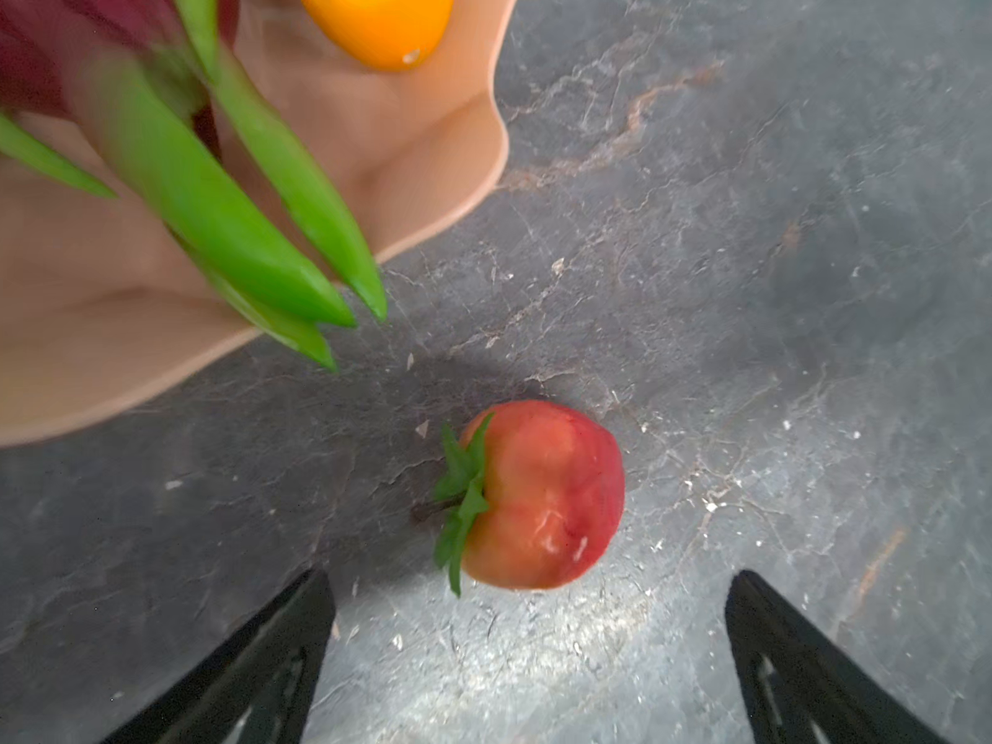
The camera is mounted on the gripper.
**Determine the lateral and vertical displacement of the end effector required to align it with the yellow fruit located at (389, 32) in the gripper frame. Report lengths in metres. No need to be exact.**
The gripper should go 0.04m left and 0.11m up.

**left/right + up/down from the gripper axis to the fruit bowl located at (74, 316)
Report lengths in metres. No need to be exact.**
Move 0.10m left and 0.05m up.

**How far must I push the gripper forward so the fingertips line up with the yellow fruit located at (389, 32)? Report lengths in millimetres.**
The yellow fruit located at (389, 32): 81mm.

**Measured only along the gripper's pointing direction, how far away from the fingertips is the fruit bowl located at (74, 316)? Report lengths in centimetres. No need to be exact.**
Still 3cm.

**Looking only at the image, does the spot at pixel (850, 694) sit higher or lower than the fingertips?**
In the image, the spot at pixel (850, 694) appears lower than the fingertips.

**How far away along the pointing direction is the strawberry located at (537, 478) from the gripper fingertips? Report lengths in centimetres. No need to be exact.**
3cm.

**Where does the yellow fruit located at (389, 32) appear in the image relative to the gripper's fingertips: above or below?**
In the image, the yellow fruit located at (389, 32) is above the gripper's fingertips.

